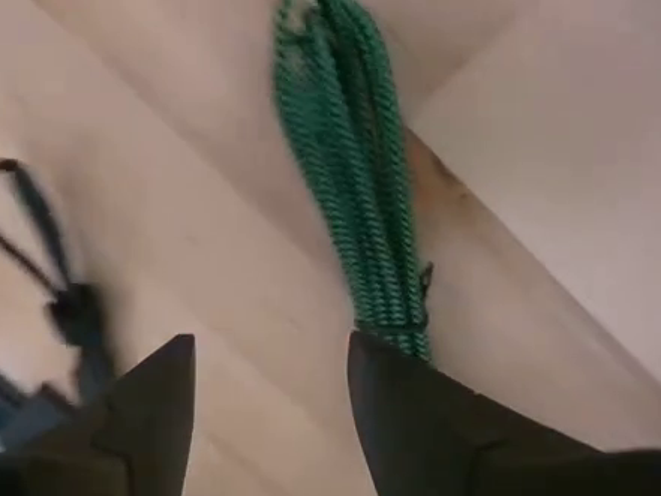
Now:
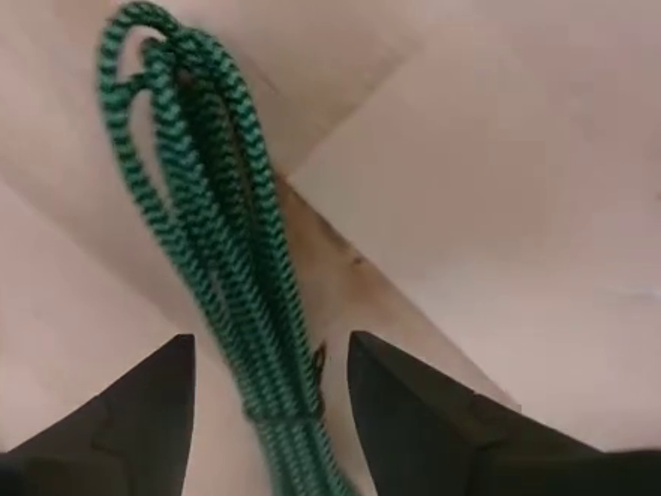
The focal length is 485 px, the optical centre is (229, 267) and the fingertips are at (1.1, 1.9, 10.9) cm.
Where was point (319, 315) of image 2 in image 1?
[428, 240]
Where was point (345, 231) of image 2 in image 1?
[455, 168]
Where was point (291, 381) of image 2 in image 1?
[401, 297]
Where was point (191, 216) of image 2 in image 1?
[335, 154]
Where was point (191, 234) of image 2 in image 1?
[334, 173]
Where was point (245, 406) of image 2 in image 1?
[358, 316]
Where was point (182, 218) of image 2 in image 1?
[327, 156]
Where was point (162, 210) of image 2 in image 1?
[314, 152]
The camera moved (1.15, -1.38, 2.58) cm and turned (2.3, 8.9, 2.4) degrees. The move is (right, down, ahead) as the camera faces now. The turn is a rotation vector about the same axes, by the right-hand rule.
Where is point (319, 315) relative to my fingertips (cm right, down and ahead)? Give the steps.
Same point in image 1: (428, 240)
Lens distortion: small
Corrected for the turn = (428, 240) rotated by (-2.3, -8.9, -2.4) degrees = (344, 254)
Shift in y = 254 - 315 = -61 px
Pixels from centre = 254 - 267 = -13 px
Depth = (focal length * move down - pixels from centre * move ahead) / shift = (485 * (-1.38) - (-13) * 2.58) / (-61) = (-669.3 - (-33.54)) / (-61) = -635.76 / (-61) = 10.4 cm
Right of the camera = (x - centre x) * depth / focal length = (319 - 229) * 10.4 / 485 = 1.9 cm
Down from the camera = (y - centre y) * depth / focal length = (315 - 267) * 10.4 / 485 = 1.0 cm
Offset = (right, down, depth) - fingertips = (1.9, 1.0, 10.4) - (1.1, 1.9, 10.9) = (0.8, -0.9, -0.5) cm
Between the fingers? yes
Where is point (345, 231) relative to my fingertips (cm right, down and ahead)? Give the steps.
Same point in image 1: (455, 168)
Lens distortion: small
Corrected for the turn = (455, 168) rotated by (-2.3, -8.9, -2.4) degrees = (364, 186)
Shift in y = 186 - 231 = -45 px
Pixels from centre = 186 - 267 = -81 px
Depth = (focal length * move down - pixels from centre * move ahead) / shift = (485 * (-1.38) - (-81) * 2.58) / (-45) = (-669.3 - (-208.98)) / (-45) = -460.32 / (-45) = 10.2 cm
Right of the camera = (x - centre x) * depth / focal length = (345 - 229) * 10.2 / 485 = 2.4 cm
Down from the camera = (y - centre y) * depth / focal length = (231 - 267) * 10.2 / 485 = -0.8 cm
Offset = (right, down, depth) - fingertips = (2.4, -0.8, 10.2) - (1.1, 1.9, 10.9) = (1.3, -2.7, -0.7) cm
Between the fingers? no
